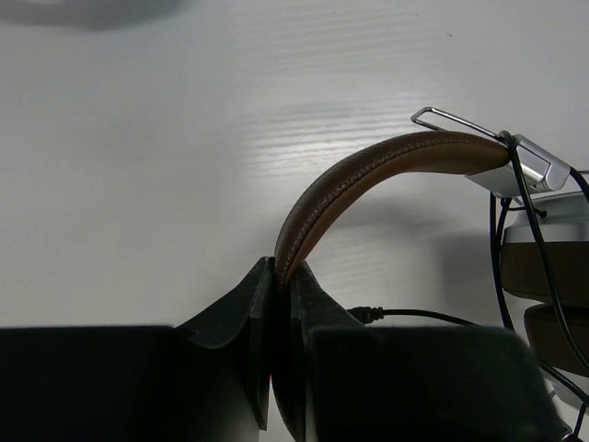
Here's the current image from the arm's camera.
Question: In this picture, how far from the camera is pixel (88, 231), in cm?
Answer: 19.9 cm

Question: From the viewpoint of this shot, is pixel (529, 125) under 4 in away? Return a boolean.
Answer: False

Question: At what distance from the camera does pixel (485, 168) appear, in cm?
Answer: 14.0 cm

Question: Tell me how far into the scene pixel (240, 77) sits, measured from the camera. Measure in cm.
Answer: 21.1 cm

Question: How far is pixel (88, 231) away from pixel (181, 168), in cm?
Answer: 6.2 cm

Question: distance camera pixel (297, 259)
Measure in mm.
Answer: 123 mm

